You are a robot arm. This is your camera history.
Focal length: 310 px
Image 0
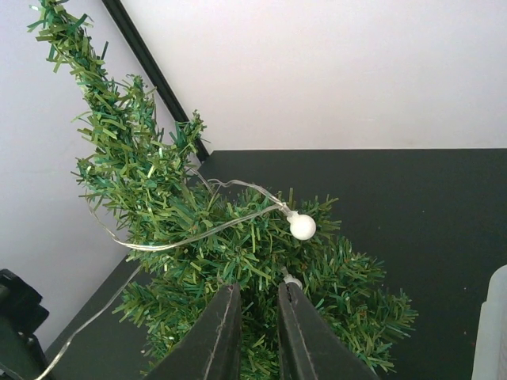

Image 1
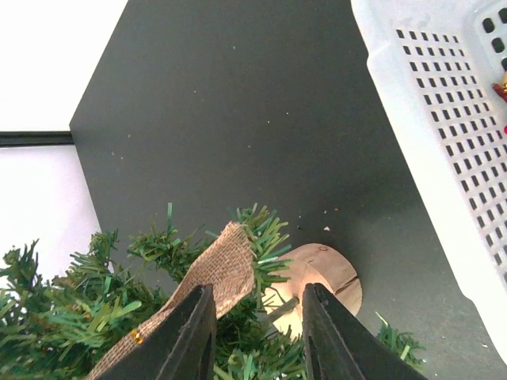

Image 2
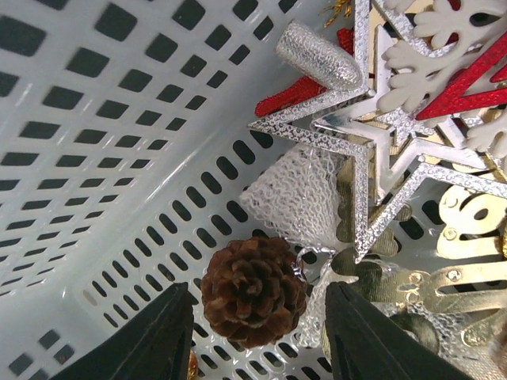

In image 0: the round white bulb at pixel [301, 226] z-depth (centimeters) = 18.5
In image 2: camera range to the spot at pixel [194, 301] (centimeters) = 14.4
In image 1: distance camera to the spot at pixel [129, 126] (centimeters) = 58.4
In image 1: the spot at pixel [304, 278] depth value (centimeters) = 29.6
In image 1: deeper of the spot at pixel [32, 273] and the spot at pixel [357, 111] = spot at pixel [357, 111]
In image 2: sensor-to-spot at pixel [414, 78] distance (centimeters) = 9.1
